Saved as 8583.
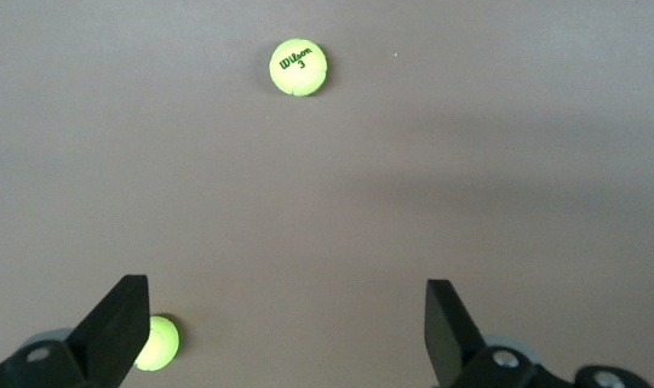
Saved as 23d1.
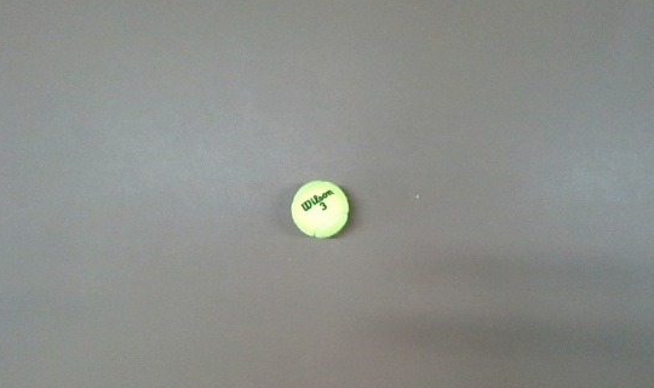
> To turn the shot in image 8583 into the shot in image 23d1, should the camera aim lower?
No
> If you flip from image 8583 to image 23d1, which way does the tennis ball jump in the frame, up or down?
Down
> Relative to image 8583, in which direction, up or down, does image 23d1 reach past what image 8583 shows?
Up
